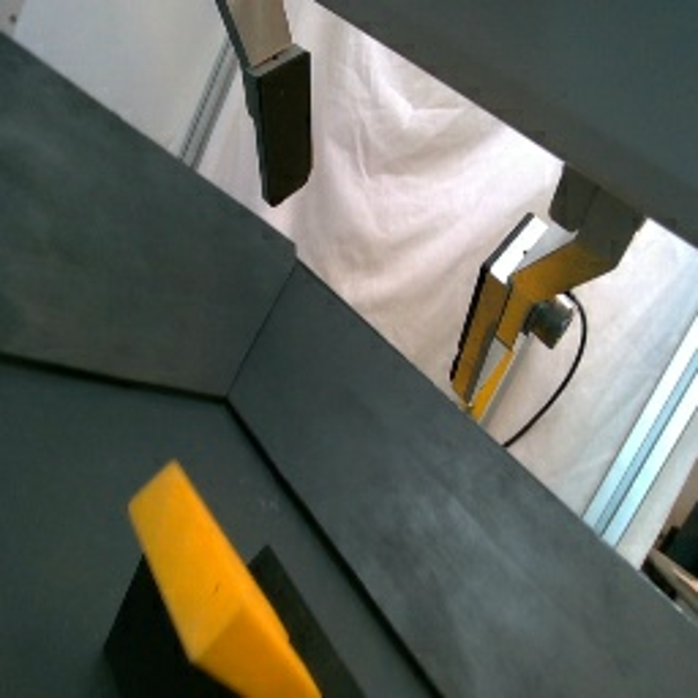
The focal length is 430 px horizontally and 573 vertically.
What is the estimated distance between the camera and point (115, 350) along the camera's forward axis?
0.402 m

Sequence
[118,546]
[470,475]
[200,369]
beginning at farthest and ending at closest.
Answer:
[200,369]
[470,475]
[118,546]

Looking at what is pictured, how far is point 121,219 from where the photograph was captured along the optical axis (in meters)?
0.423

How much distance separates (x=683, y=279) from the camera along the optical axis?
19.33 inches

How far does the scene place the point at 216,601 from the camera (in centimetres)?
13.3

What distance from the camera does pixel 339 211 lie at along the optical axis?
71.0 centimetres

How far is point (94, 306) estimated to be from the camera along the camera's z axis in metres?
0.390

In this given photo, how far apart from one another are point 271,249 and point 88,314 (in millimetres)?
276

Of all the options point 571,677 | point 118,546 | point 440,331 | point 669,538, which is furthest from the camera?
point 669,538

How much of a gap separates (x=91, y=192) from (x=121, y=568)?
10.77 inches

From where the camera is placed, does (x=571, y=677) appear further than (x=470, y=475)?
No

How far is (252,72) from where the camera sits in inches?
5.13

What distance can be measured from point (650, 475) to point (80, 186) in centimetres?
61.2

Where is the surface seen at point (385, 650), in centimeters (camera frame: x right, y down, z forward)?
(3.8, 19.1, 36.1)

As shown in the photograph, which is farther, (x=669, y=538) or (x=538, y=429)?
(x=669, y=538)

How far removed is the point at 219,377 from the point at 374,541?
0.759 feet

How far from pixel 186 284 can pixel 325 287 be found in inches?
8.28

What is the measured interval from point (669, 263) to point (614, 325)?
7.9cm

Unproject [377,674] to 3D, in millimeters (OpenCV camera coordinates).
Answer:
(29, 190, 331)

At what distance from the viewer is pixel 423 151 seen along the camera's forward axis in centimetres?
65.1

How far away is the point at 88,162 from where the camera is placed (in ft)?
1.318

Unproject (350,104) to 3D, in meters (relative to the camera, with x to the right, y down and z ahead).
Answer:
(0.016, -0.316, 0.727)

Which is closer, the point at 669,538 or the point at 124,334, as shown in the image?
the point at 124,334
